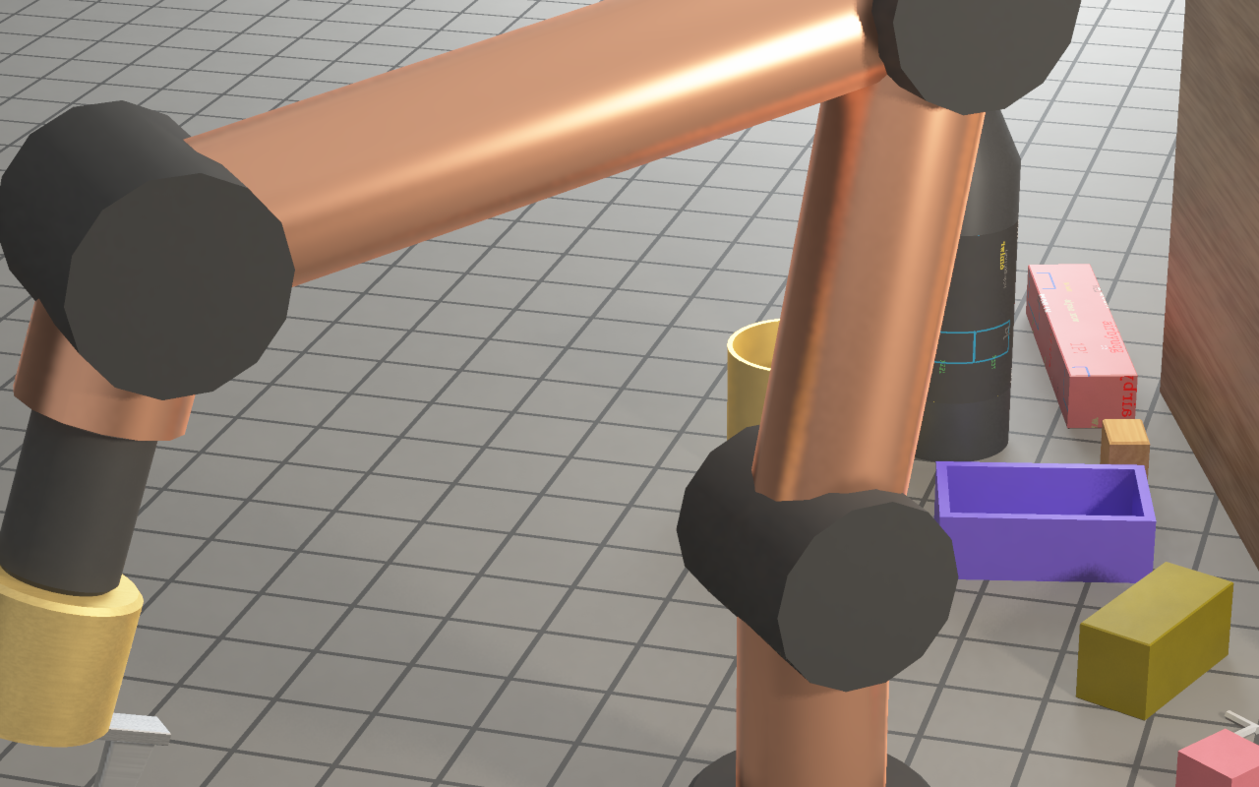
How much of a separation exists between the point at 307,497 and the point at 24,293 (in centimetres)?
41.3

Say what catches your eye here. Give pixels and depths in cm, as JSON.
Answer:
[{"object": "box", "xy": [1080, 345], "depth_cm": 199.5}]

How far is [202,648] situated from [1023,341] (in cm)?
66.3

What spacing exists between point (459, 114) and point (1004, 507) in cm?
67.4

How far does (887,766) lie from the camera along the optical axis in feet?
4.96

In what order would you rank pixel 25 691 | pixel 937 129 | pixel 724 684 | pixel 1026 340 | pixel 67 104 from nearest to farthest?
pixel 25 691
pixel 937 129
pixel 724 684
pixel 1026 340
pixel 67 104

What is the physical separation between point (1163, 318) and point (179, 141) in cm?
105.5

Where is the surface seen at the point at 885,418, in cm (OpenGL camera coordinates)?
(11.4, -1.1, -138.0)

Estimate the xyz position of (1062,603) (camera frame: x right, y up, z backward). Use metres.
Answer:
(0.244, -0.119, -1.745)

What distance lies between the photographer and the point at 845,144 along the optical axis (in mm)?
1345

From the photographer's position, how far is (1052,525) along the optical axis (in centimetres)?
175.6

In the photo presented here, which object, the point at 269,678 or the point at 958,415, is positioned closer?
the point at 269,678

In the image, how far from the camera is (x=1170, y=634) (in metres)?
1.62

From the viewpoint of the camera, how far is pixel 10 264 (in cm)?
126.8

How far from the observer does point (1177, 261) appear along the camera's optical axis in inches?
77.02

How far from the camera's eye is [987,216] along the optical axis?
1.86 meters

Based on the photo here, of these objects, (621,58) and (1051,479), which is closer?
(621,58)

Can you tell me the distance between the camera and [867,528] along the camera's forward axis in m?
1.38
